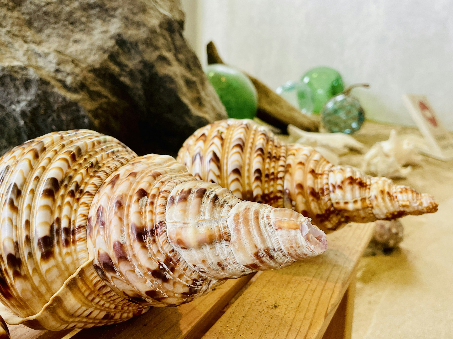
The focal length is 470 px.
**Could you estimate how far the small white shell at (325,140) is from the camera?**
77 cm.

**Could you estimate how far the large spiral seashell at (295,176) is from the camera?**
41 cm.

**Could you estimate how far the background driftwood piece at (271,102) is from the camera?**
86 cm.

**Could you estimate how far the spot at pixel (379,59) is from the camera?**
111 cm.

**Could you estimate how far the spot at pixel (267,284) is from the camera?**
40 cm.

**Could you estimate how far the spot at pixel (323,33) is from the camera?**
118 cm.

